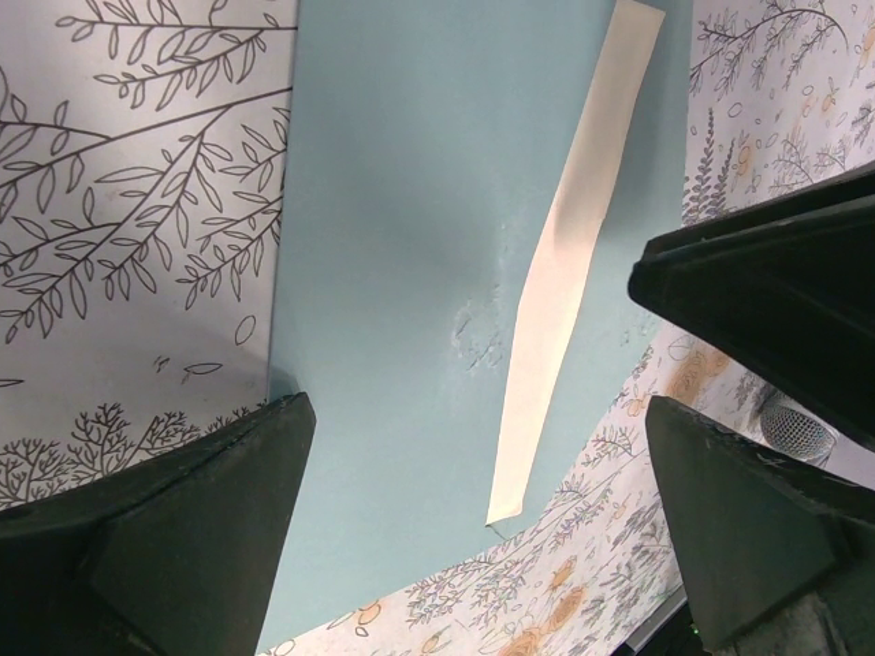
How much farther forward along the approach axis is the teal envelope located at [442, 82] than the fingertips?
Around 0.057 meters
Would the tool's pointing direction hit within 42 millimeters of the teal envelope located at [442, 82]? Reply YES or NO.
NO
